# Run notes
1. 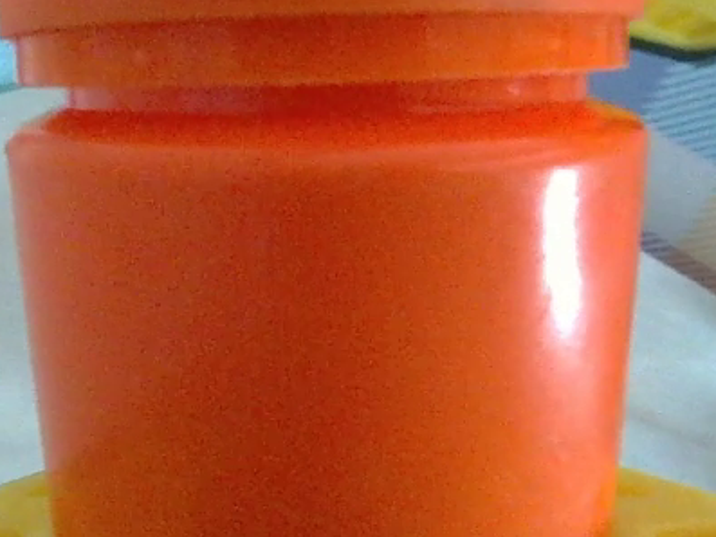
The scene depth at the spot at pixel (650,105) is 0.650 meters.
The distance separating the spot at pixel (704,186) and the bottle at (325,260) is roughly 0.690 meters.
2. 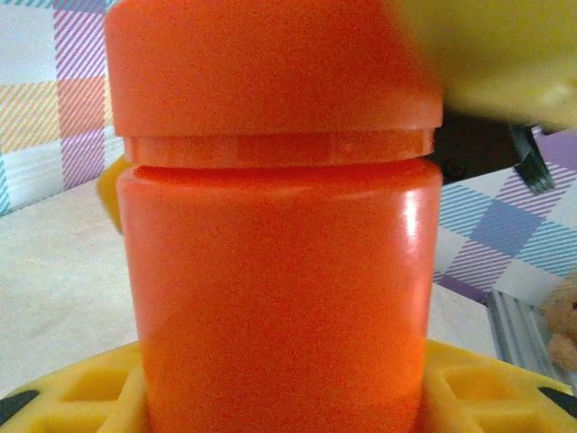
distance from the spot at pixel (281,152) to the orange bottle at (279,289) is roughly 0.018 meters
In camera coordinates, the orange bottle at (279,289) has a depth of 0.047 meters.
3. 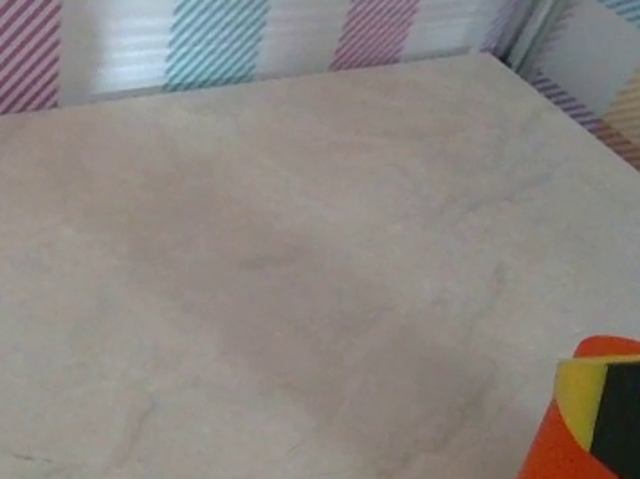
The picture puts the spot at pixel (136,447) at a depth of 0.325 meters.
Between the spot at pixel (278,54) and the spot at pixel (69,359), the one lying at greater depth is the spot at pixel (278,54).
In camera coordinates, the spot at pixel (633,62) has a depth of 0.754 meters.
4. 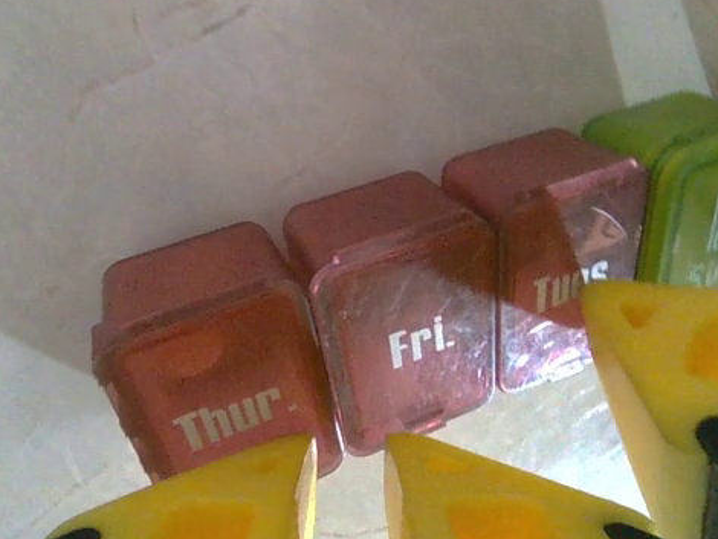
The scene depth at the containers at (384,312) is 0.087 meters.
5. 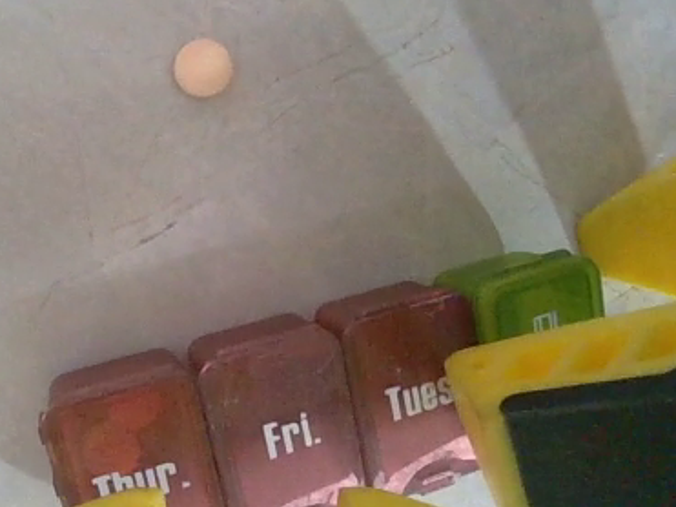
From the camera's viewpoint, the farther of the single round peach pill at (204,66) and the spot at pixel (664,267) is the spot at pixel (664,267).
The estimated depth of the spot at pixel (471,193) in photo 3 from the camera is 0.580 meters.
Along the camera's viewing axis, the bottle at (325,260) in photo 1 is 0.048 meters out.
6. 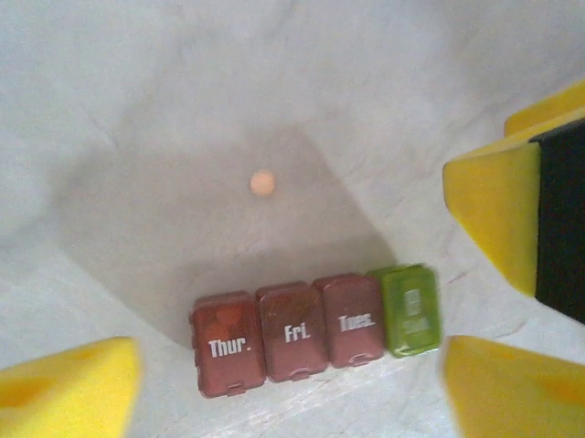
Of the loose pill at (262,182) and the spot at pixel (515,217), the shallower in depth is the spot at pixel (515,217).
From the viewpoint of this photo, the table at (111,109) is 0.155 meters away.
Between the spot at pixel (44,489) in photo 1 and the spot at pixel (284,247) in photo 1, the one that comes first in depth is the spot at pixel (284,247) in photo 1.
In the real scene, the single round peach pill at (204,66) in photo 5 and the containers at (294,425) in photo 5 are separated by 0.071 meters, point to point.
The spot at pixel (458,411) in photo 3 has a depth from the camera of 0.408 meters.
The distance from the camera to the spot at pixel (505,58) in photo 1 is 0.051 meters.
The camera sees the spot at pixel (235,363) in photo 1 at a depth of 0.050 meters.
